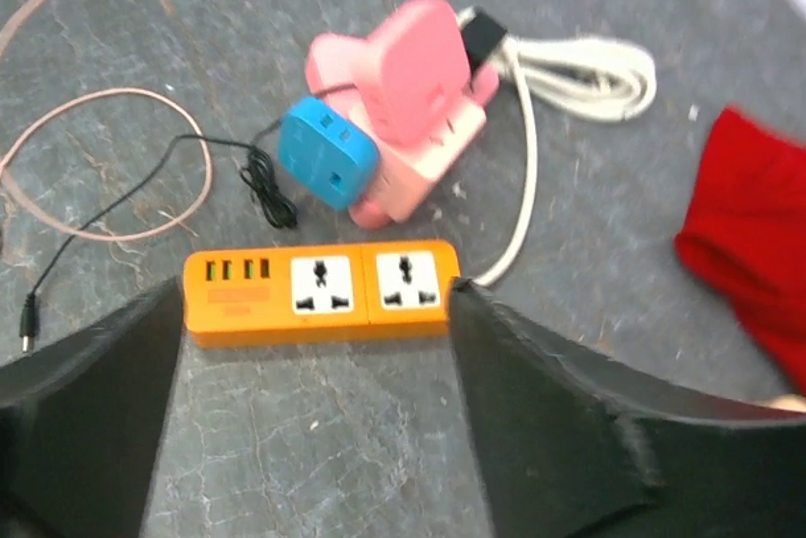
1. To approach the pink socket block near column 411, row 73 from its side facing away from the gripper, should you come in from the left or right, in the camera's view? Answer in JSON.
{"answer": "right"}
2. After a left-right flip of the image, is the pink socket block near column 411, row 73 to the right or left of the orange socket strip near column 271, row 296? Answer in JSON.
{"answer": "left"}
3. If the picture were rotated 90 degrees to the right, would the black plug near column 29, row 313 sit below or above the pink power strip near column 415, row 164? Answer in JSON.
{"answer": "above"}
4. From the camera's perspective, is 'to the left of the orange socket strip near column 271, row 296' a wrong description of where the black plug near column 29, row 313 is? Answer in JSON.
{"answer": "no"}
